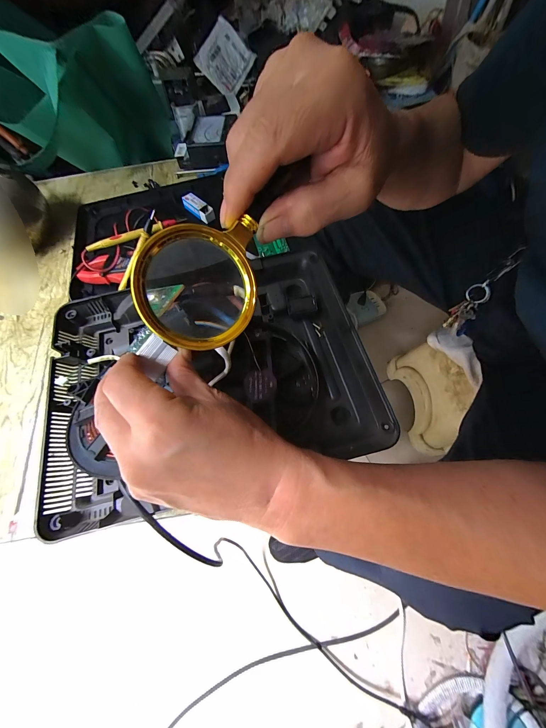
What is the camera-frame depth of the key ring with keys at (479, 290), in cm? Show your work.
Edges: (521, 246), (454, 328)
Actual span across the line of sight ≈ 17.3 cm
Span in the image = √((521 − 454)² + (328 − 246)²) = 106 px
Focal length ≈ 270 px
Depth = focal length × actual span / span in the image = 270 × 17.3 / 106 = 44.1 cm
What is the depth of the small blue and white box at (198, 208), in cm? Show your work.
Edges: (182, 196), (214, 220)
Actual span across the line of sight ≈ 7.0 cm
Span in the image = √((214 − 182)² + (220 − 196)²) = 40 px
Depth = focal length × actual span / span in the image = 270 × 7.0 / 40 = 47.2 cm
